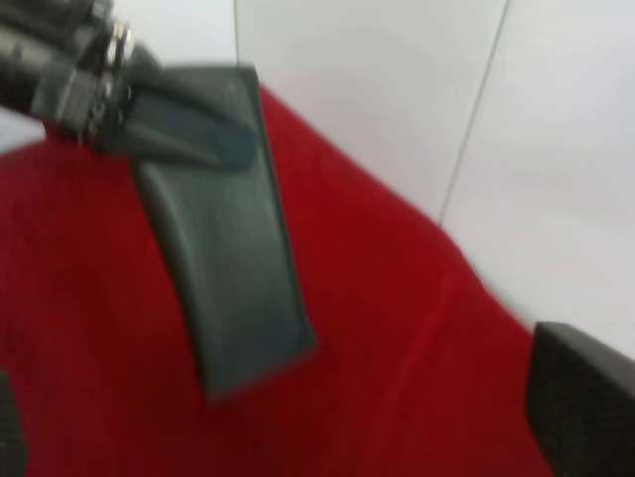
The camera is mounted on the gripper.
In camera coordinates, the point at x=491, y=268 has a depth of 0.547 metres.
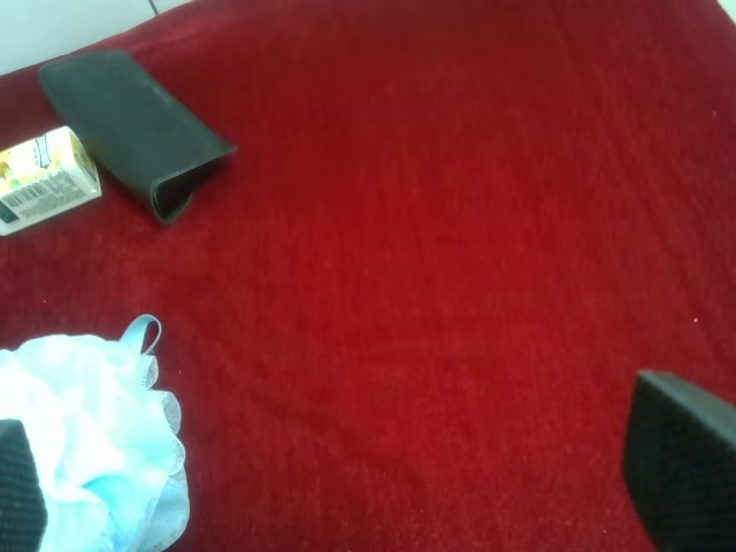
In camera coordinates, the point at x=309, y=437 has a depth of 0.377 metres.
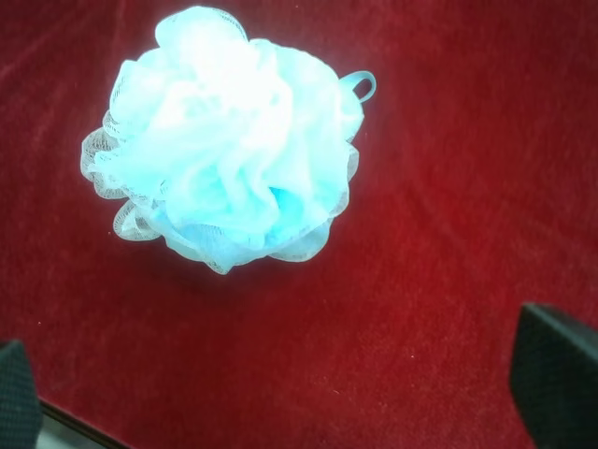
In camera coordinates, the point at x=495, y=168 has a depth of 0.360 metres.
